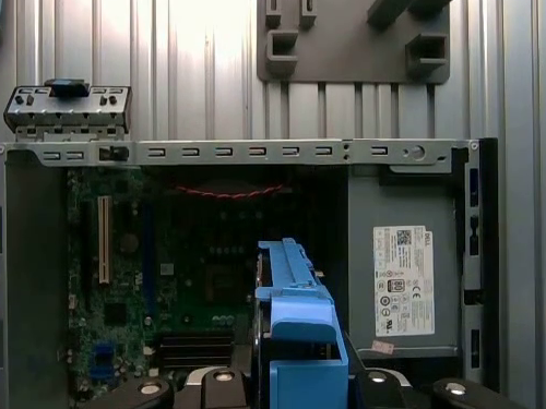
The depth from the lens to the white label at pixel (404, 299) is 31 centimeters.
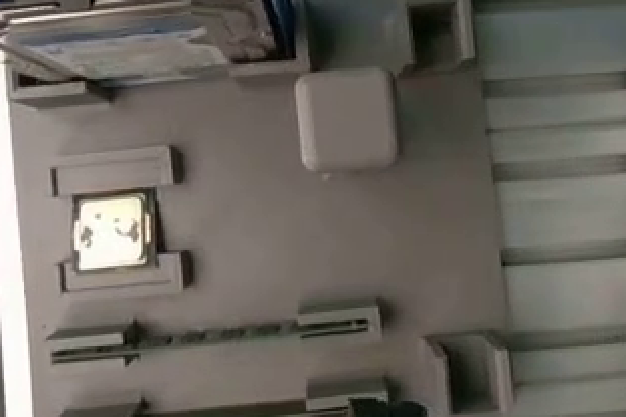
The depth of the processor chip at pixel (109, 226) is 36 centimeters.
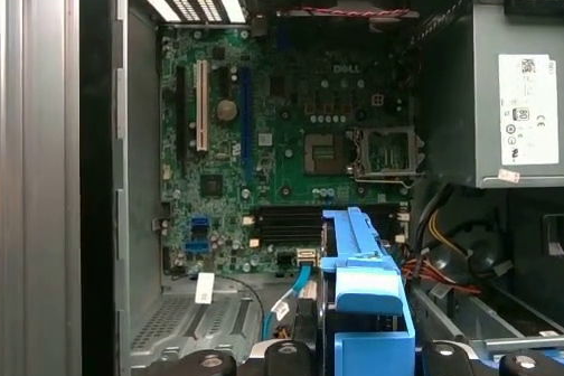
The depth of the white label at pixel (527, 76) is 31 centimeters.
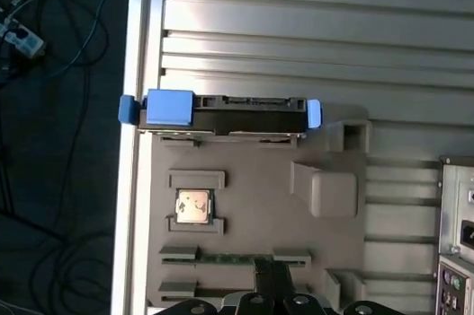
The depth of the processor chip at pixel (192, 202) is 35 centimeters.
